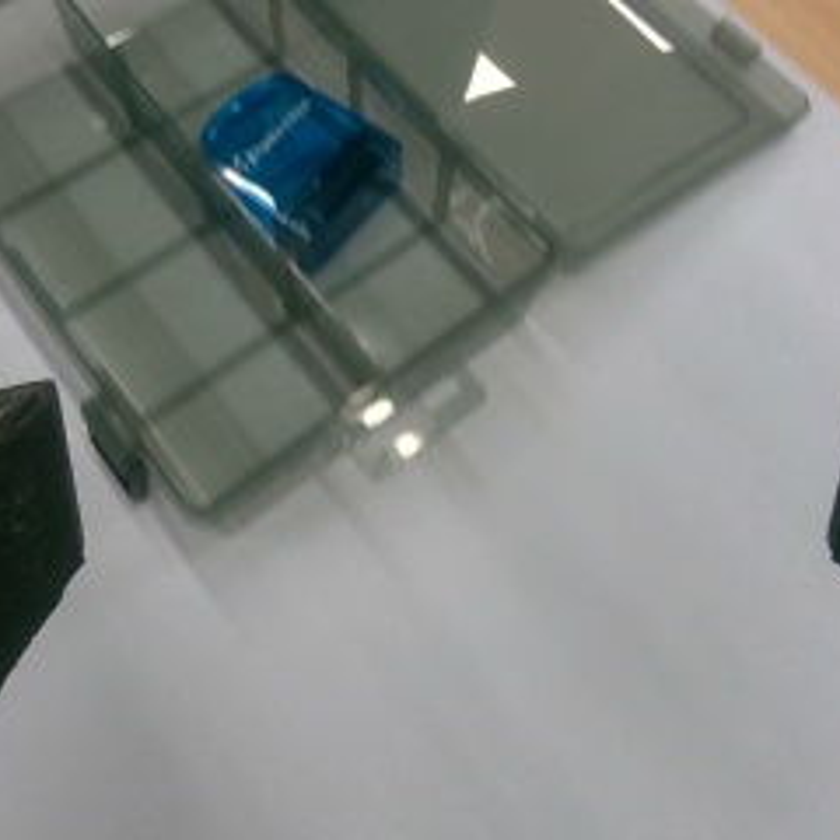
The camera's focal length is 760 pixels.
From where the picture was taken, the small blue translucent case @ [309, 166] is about 249 mm away.
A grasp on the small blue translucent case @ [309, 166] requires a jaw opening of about 59 mm.
